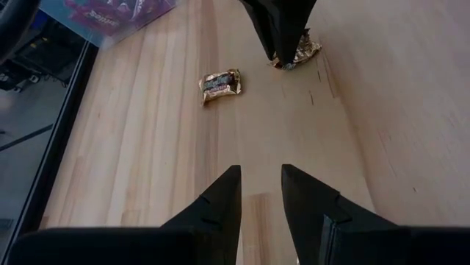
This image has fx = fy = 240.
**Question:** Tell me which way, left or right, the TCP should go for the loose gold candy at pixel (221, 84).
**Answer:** Left

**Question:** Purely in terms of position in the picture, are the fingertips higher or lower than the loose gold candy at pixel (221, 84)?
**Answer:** Lower

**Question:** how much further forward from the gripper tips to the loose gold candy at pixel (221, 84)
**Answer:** 150 mm

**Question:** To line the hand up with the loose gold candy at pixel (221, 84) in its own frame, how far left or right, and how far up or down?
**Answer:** 26 mm left, then 20 mm up

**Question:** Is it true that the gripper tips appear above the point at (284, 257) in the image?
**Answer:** Yes

